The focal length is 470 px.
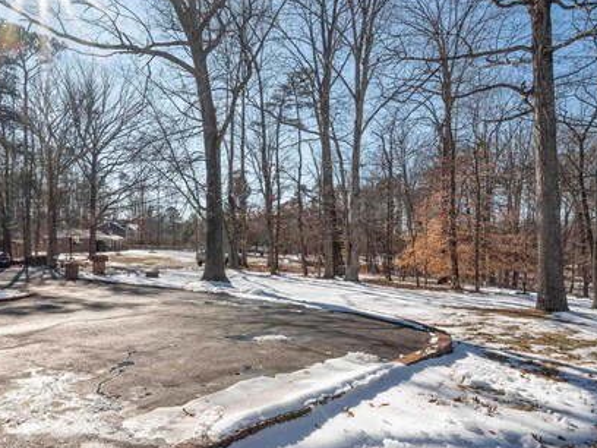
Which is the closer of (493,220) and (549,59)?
(549,59)

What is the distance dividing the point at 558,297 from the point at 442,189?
40.3 ft

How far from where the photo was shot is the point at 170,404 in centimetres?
335

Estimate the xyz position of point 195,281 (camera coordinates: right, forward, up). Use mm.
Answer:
(-2997, 13415, -1659)

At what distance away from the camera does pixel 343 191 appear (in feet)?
55.5

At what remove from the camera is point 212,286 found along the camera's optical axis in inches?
481

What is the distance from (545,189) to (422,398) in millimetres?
6714

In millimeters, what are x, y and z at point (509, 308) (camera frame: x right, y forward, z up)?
(4187, 10224, -1673)

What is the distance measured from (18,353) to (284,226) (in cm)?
3625

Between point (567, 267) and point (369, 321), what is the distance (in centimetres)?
3140

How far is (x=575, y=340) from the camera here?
6767mm

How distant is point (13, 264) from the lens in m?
27.3

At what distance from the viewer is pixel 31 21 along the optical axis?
413 inches

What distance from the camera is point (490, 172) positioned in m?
21.9

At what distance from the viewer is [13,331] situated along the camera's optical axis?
5984 mm

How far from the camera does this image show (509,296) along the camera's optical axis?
13890 millimetres

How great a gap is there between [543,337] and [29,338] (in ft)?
21.9

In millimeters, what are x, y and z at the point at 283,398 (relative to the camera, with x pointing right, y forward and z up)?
(-124, 3427, -1237)

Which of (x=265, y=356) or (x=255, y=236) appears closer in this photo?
(x=265, y=356)

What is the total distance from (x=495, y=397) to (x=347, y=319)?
3.46m

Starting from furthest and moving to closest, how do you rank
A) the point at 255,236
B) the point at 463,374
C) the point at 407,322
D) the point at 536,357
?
the point at 255,236, the point at 407,322, the point at 536,357, the point at 463,374

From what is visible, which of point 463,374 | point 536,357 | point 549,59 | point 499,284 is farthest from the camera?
point 499,284

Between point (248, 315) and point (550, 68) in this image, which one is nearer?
point (248, 315)
